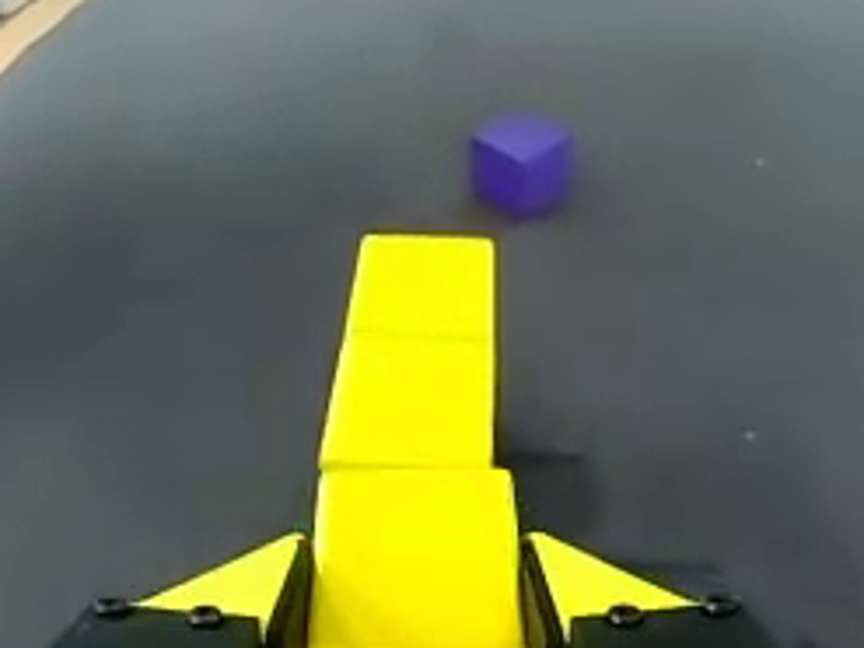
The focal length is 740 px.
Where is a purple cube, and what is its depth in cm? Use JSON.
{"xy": [526, 152], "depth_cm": 30.2}
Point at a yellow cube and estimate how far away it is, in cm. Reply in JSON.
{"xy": [414, 548], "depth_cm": 10.2}
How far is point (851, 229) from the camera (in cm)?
30.6
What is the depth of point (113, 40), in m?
0.47
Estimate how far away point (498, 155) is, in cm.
30.7
